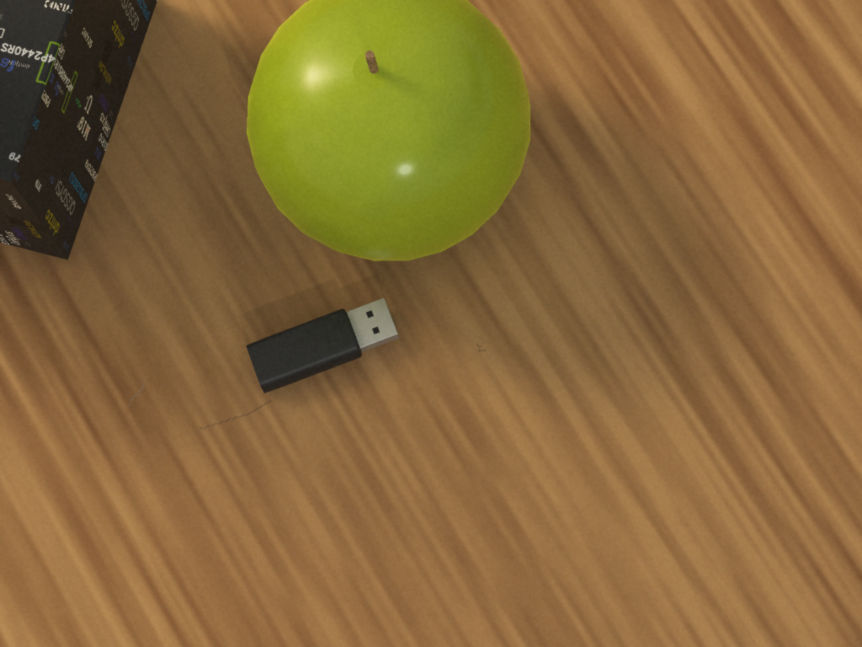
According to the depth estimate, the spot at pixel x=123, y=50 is 781 millimetres from the camera.
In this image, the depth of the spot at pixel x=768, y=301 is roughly 756 millimetres.
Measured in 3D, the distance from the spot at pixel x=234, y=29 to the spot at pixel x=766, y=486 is 214 millimetres.
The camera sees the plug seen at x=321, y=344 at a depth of 755 millimetres.
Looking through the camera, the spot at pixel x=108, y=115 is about 782 millimetres away.
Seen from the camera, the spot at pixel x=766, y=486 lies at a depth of 740 millimetres.
